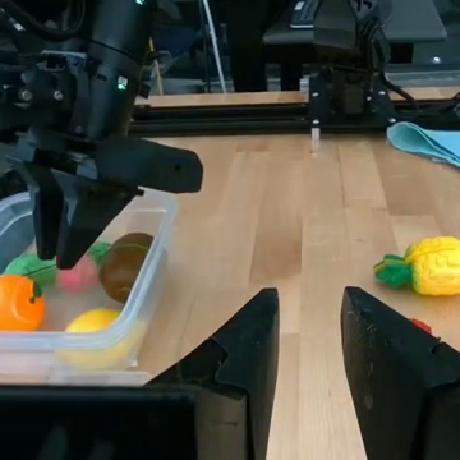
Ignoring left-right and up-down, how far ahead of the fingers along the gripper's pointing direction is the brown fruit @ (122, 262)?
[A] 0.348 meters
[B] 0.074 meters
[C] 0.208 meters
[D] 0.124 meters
[C] 0.208 meters
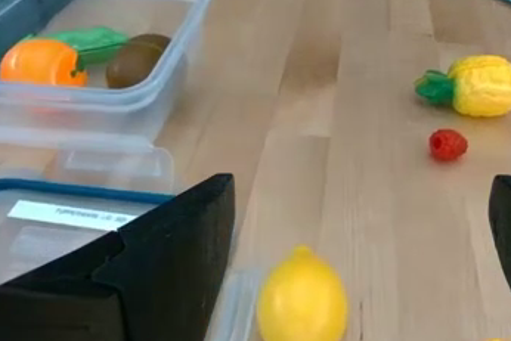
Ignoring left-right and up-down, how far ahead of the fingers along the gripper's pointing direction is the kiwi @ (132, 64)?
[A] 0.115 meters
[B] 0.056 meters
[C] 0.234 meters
[C] 0.234 meters
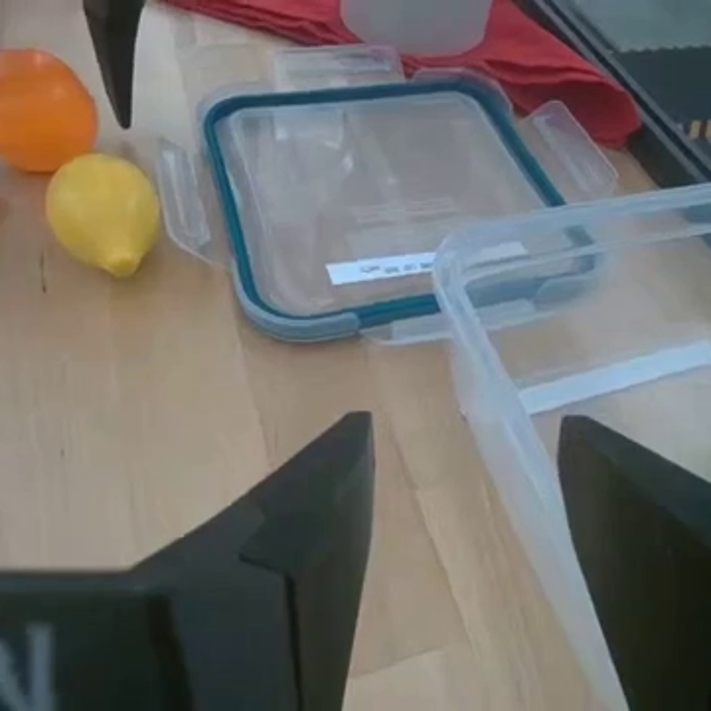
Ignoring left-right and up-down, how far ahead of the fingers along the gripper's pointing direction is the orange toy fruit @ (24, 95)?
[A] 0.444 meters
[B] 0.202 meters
[B] 0.202 meters
